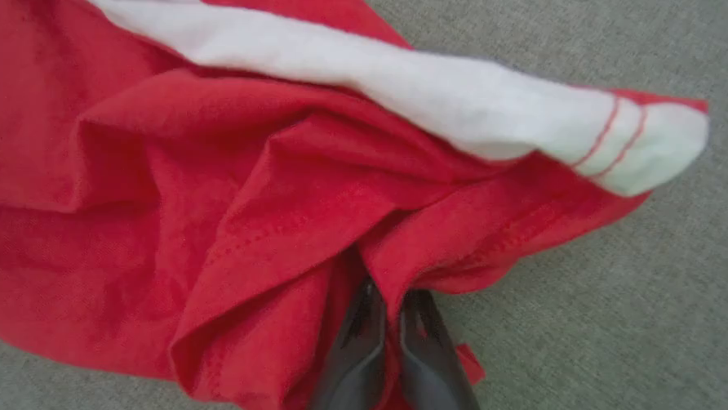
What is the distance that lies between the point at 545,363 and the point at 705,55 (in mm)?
140

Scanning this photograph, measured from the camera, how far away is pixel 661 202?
0.141 metres

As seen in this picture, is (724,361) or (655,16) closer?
(724,361)

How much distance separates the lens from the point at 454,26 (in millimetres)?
168

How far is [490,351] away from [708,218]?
96mm

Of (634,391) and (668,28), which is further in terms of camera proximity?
(668,28)

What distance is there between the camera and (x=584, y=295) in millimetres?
133

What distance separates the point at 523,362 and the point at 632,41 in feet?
0.444

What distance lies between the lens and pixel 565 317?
0.432 feet

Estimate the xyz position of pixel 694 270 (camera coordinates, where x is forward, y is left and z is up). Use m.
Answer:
(0.134, -0.120, -0.023)

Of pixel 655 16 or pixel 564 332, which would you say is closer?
pixel 564 332

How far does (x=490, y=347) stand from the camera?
0.130 meters

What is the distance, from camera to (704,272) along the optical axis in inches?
5.24

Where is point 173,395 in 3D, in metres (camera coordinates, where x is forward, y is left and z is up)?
(0.134, 0.064, -0.064)

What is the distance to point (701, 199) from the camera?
0.139 metres

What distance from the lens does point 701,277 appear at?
13.3 cm

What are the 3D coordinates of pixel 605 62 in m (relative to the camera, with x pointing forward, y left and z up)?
(0.157, -0.097, 0.057)

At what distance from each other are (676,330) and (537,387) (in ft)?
0.178

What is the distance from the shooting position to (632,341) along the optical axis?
0.128 meters

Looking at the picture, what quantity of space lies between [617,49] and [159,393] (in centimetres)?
21.4

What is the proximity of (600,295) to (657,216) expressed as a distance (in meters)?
0.038
